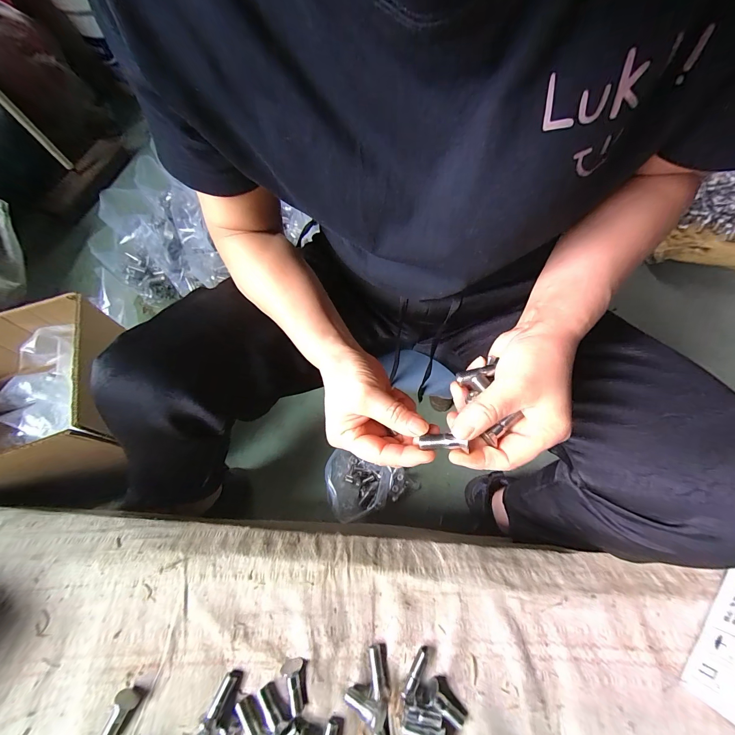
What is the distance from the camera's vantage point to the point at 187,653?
298mm

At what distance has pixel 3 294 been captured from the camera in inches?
29.23

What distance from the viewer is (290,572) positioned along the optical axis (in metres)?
0.318

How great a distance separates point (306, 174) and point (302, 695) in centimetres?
42.6

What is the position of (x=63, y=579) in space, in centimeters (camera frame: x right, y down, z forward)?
(-31.1, 21.7, 32.2)

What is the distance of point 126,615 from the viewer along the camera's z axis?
31.1 cm

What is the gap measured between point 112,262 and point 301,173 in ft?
2.236

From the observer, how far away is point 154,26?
6.46 inches

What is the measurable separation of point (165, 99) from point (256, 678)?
18.16 inches

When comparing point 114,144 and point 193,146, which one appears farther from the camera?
point 114,144

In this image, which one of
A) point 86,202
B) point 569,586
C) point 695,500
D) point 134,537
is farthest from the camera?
point 86,202

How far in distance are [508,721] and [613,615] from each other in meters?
0.133

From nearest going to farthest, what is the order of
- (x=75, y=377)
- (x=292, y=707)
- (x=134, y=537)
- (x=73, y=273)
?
1. (x=292, y=707)
2. (x=134, y=537)
3. (x=75, y=377)
4. (x=73, y=273)

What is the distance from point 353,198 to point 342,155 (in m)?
0.026

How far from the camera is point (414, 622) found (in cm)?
29.8

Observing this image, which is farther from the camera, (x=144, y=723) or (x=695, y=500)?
(x=144, y=723)

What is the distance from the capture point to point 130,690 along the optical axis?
28.4 centimetres

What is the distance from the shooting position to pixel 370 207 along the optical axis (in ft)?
0.736

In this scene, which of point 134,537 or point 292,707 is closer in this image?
point 292,707

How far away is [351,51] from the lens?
0.169 meters

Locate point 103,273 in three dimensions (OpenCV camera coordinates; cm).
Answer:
(-55.3, -19.6, 65.9)

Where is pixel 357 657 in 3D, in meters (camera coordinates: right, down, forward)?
(-0.010, 0.269, 0.293)

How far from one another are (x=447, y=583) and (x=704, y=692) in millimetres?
213
